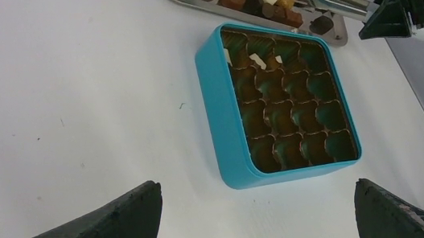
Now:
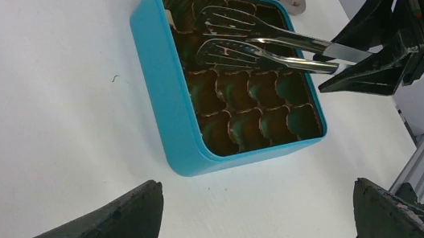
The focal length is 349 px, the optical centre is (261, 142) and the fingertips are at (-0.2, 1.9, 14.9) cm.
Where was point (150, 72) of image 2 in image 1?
[210, 100]
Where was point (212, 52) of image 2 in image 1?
[261, 85]
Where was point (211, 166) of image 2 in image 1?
[256, 181]
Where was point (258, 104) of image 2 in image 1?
[299, 129]
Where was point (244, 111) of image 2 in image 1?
[287, 135]
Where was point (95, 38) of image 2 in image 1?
[167, 73]
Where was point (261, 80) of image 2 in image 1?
[303, 108]
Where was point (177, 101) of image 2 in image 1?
[231, 125]
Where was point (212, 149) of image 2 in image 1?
[258, 166]
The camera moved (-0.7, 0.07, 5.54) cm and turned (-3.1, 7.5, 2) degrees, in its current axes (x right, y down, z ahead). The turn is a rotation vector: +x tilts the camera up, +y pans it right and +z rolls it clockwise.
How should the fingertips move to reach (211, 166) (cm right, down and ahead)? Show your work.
Match in image 1: (256, 181)
Lens distortion: small
Corrected for the turn = (256, 181) rotated by (3.1, -7.5, -2) degrees = (211, 163)
Shift in y = 163 − 166 = -3 px, too small to triangulate
Depth ≈ 30.9 cm
Right of the camera = (x − centre x) × depth / focal length = (211 − 261) × 30.9 / 349 = -4.4 cm
Down from the camera = (y − centre y) × depth / focal length = (166 − 142) × 30.9 / 349 = 2.1 cm
From the fingertips = (right, down, depth) − fingertips = (-4.4, 2.1, 30.9) − (-0.2, 1.9, 14.9) = (-4.2, 0.2, 16.0) cm
Would closing now pinch that exact spot? no
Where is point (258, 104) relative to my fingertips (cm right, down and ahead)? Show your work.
Match in image 1: (299, 129)
Lens distortion: small
Corrected for the turn = (299, 129) rotated by (3.1, -7.5, -2) degrees = (252, 110)
Shift in x = 252 − 258 = -6 px, too small to triangulate
Depth ≈ 36.7 cm
Right of the camera = (x − centre x) × depth / focal length = (258 − 261) × 36.7 / 349 = -0.3 cm
Down from the camera = (y − centre y) × depth / focal length = (104 − 142) × 36.7 / 349 = -4.0 cm
From the fingertips = (right, down, depth) − fingertips = (-0.3, -4.0, 36.7) − (-0.2, 1.9, 14.9) = (-0.1, -5.9, 21.8) cm
Would closing now pinch that exact spot? no
